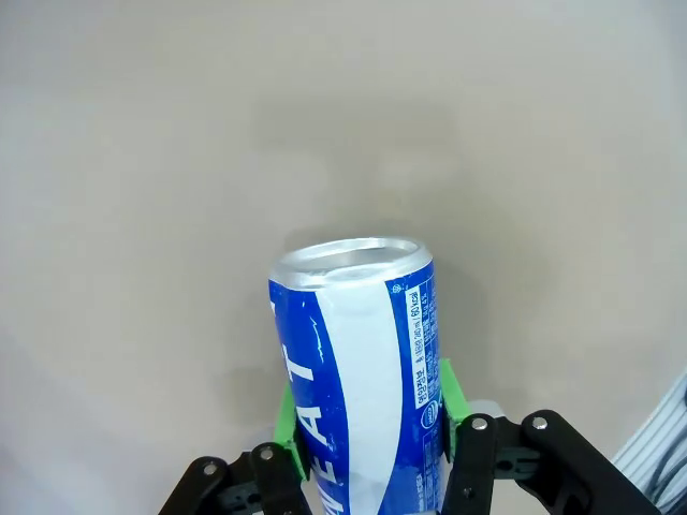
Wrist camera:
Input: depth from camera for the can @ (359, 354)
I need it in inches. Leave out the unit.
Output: 3.9
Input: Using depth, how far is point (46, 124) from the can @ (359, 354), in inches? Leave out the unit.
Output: 6.7
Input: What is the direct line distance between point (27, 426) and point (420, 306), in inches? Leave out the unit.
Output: 9.5
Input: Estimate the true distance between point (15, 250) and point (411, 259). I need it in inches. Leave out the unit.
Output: 7.4
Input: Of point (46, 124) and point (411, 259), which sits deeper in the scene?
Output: point (46, 124)
